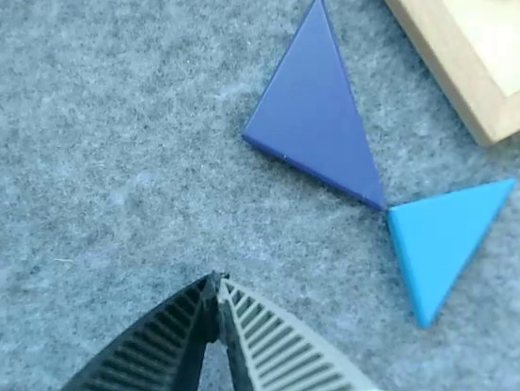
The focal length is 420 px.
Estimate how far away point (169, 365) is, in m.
0.09
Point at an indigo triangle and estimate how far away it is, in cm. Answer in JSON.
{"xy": [316, 118], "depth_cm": 12.2}
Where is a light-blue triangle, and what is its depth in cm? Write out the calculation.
Pixel: (439, 237)
Opposite edges: (392, 207), (471, 255)
Span in pixels = √((471 - 392)² + (255 - 207)²) = 92 px
True span ≈ 2.4 cm
Depth = focal length · true span / span in pixels = 420 · 2.4 / 92 = 11.0 cm
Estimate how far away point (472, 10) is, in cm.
12.2
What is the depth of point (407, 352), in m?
0.12
